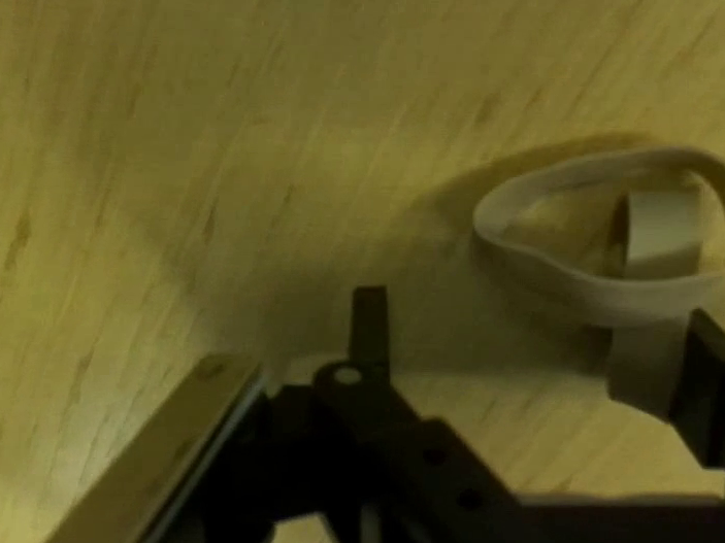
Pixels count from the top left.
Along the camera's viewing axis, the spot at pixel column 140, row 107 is 17.0 centimeters out.
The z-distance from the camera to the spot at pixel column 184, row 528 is 9.1 centimeters.
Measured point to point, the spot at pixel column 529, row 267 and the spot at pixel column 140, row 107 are 9.3 centimeters apart.
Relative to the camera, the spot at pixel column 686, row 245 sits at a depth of 14.7 centimeters.
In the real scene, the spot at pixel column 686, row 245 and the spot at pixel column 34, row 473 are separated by 20.2 centimeters, point to point.
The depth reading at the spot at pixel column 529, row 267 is 15.7 centimeters.
